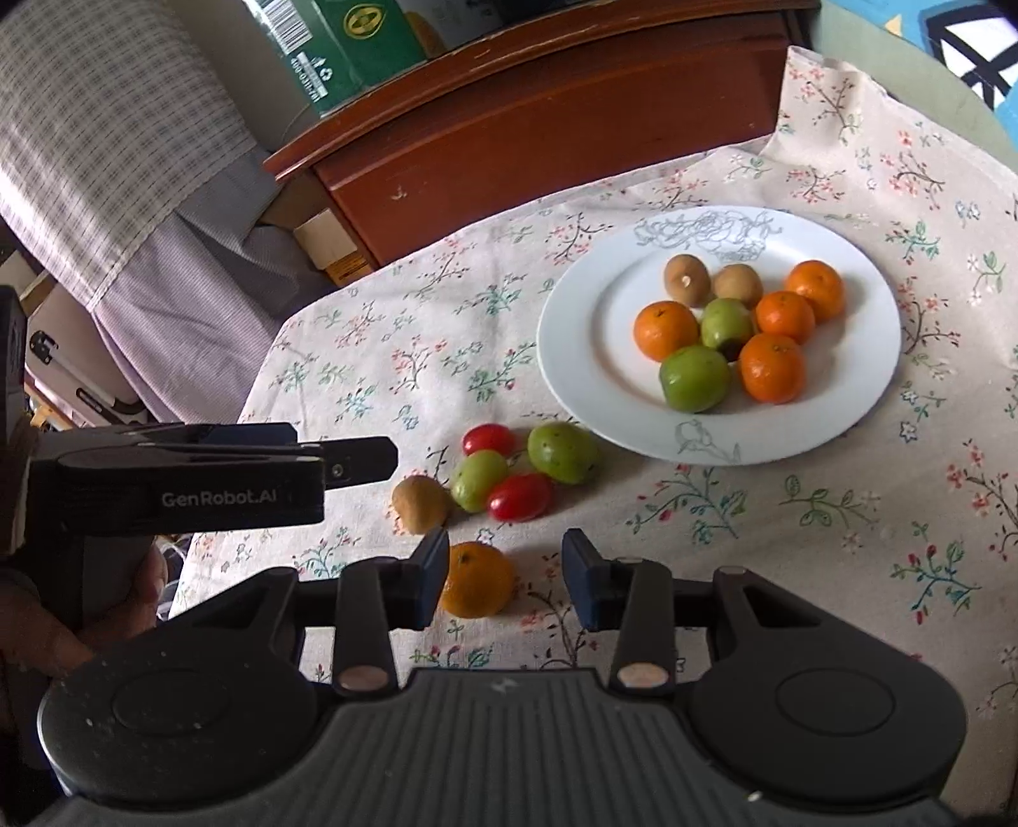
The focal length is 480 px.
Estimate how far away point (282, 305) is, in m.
0.588
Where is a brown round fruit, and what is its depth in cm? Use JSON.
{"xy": [687, 280], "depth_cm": 23.0}
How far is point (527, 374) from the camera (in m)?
0.275
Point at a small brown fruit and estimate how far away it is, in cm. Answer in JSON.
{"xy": [422, 504], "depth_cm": 22.2}
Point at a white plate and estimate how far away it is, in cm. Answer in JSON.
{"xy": [595, 371], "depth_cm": 23.9}
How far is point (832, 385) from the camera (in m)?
0.175
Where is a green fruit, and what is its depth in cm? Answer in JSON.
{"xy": [564, 451], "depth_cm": 20.3}
